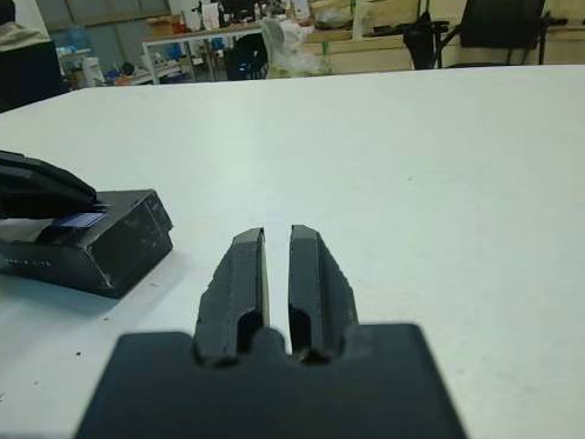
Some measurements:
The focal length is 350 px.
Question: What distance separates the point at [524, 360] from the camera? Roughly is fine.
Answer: 124 millimeters

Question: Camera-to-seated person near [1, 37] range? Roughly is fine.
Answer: 1827 millimeters

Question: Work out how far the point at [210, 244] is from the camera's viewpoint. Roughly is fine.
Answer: 213 millimeters

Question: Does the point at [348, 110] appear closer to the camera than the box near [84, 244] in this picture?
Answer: no

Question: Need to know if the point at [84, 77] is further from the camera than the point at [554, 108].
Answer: yes

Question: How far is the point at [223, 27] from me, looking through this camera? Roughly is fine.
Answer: 3720 millimeters

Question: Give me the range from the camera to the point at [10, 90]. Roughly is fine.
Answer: 1832 millimeters

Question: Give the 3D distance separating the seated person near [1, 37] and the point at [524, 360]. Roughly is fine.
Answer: 2554 millimeters

